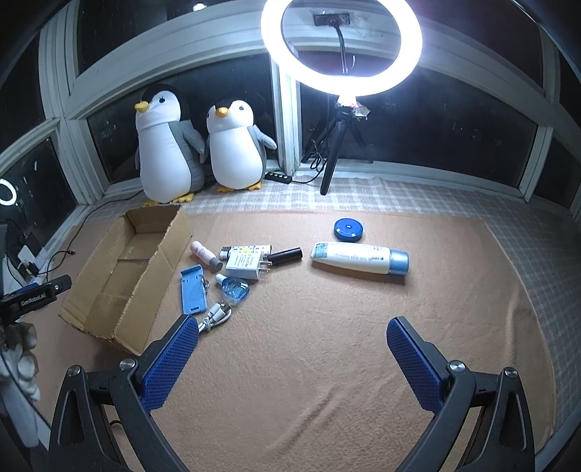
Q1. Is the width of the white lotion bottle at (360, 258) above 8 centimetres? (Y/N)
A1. N.

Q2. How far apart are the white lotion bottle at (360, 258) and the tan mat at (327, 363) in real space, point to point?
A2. ~14.8 centimetres.

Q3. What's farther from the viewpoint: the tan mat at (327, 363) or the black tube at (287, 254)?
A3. The black tube.

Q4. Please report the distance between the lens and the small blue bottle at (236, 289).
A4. ~29.3 centimetres.

